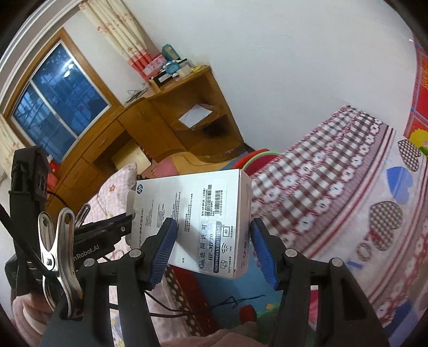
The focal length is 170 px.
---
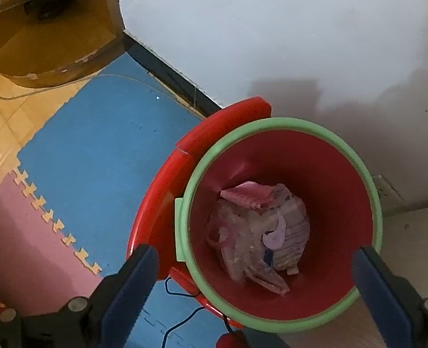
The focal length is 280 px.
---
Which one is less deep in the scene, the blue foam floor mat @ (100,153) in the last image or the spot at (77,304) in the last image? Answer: The spot at (77,304) in the last image
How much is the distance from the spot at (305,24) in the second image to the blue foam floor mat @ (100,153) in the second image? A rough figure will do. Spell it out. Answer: Twenty-six inches
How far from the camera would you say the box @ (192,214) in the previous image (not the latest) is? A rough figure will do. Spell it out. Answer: Five inches
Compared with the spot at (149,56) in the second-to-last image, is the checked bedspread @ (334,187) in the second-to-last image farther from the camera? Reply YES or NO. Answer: NO
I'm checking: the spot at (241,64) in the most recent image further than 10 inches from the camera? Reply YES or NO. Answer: YES
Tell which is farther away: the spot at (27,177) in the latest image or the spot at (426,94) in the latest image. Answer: The spot at (27,177) in the latest image
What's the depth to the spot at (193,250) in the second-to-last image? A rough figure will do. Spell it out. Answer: Four inches
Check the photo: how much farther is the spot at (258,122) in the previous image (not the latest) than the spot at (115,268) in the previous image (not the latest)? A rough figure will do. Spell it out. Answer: Thirty-two inches
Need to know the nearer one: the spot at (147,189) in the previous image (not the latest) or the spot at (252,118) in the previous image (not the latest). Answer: The spot at (147,189) in the previous image (not the latest)
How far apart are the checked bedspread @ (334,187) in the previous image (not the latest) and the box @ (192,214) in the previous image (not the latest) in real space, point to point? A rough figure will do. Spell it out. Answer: Nine inches
